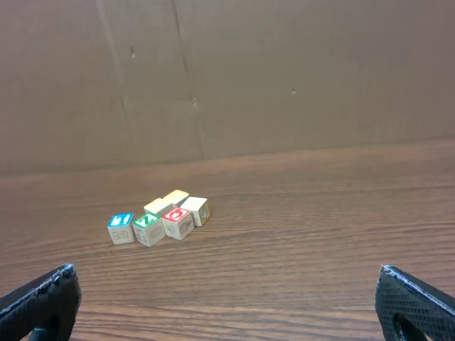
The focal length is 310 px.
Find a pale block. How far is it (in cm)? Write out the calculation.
Pixel: (178, 224)
Endpoints: (166, 231), (191, 215)
Size in the image = √((191 - 166)² + (231 - 215)²) = 30 px
Real size ≈ 4.1 cm
Distance from the camera = focal length · real size / size in the image = 310 · 4.1 / 30 = 42.4 cm
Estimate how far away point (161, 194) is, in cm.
54.5
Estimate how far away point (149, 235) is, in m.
0.41
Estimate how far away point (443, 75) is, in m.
0.52
